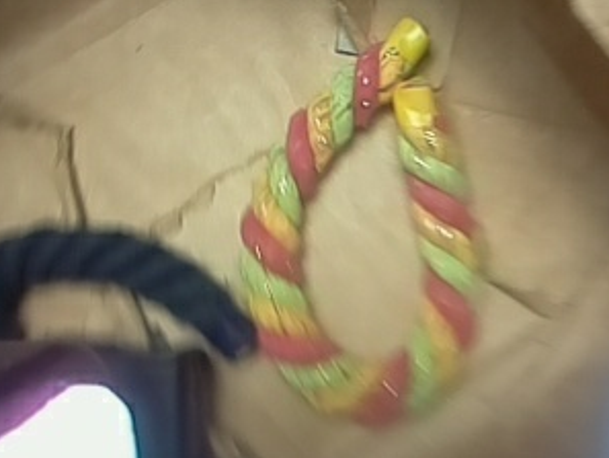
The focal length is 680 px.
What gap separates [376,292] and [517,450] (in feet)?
0.21

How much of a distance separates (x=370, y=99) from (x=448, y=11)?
44mm

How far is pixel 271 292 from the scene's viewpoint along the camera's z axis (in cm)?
20.5

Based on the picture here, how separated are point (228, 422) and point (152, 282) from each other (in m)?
0.05

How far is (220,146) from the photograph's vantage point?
22.1 centimetres

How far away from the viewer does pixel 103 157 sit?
0.22 meters

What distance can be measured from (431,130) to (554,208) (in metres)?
0.05

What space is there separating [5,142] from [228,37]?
8.0 cm

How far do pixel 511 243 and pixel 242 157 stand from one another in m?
0.09

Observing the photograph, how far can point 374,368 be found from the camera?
0.20 meters

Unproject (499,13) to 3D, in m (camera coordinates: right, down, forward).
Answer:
(0.065, -0.072, 0.217)

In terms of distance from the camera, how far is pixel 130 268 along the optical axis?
206mm

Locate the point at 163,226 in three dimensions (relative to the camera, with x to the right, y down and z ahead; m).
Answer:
(-0.045, -0.001, 0.220)

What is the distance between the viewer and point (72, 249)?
8.18 inches

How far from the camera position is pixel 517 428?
0.21 m

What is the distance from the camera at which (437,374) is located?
206 mm

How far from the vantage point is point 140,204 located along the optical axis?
22.1 cm

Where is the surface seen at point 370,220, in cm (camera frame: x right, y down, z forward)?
(2.1, -0.2, 21.7)
